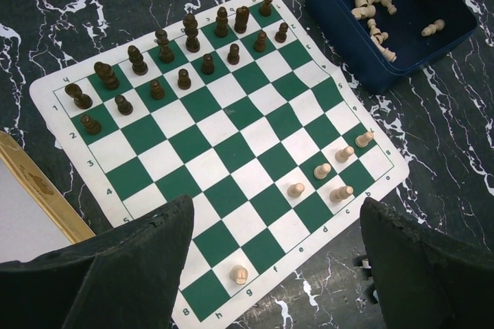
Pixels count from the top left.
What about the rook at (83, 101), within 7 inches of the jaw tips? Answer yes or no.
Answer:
no
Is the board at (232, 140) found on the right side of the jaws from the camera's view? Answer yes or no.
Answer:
no
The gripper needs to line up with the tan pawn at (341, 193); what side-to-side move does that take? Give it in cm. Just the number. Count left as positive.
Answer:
-7.2
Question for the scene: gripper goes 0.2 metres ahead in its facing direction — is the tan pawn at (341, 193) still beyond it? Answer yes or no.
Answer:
no
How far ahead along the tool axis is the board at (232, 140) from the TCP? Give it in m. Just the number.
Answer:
0.168
